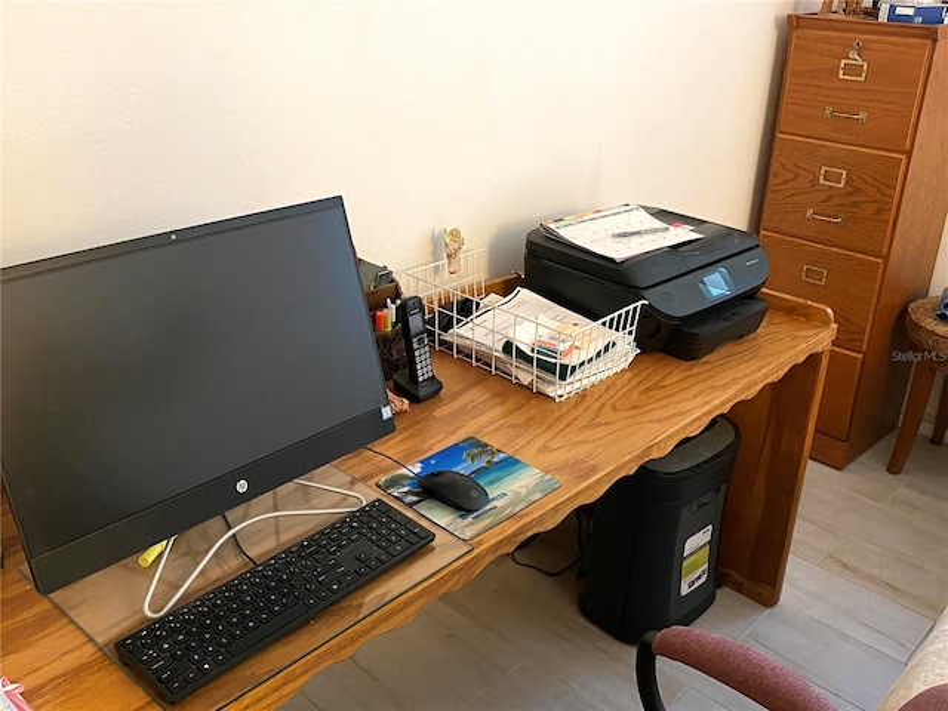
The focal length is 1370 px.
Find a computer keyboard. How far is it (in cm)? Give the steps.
Position in the image: (270, 600)
Edges: (134, 671), (412, 520)
Size in pixels = √((412 - 134)² + (671 - 520)²) = 316 px
True size ≈ 40.0 cm
Distance = focal length × true size / size in pixels = 1370 × 40.0 / 316 = 173.4 cm
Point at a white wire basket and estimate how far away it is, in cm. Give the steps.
Position in the image: (520, 329)
Edges: (402, 288), (627, 365)
Size in pixels = √((627 - 402)² + (365 - 288)²) = 238 px
True size ≈ 39.7 cm
Distance = focal length × true size / size in pixels = 1370 × 39.7 / 238 = 228.5 cm
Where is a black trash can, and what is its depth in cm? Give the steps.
Position in the image: (659, 538)
Edges: (612, 633), (722, 416)
Size in pixels = √((722 - 612)² + (633 - 416)²) = 243 px
True size ≈ 45.0 cm
Distance = focal length × true size / size in pixels = 1370 × 45.0 / 243 = 253.7 cm
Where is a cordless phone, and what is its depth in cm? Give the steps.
Position in the image: (415, 354)
Edges: (411, 296), (419, 402)
Size in pixels = √((419 - 411)² + (402 - 296)²) = 106 px
True size ≈ 16.6 cm
Distance = focal length × true size / size in pixels = 1370 × 16.6 / 106 = 214.5 cm
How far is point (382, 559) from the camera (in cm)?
180.5
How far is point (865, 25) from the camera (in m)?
2.886
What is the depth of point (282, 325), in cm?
185.7
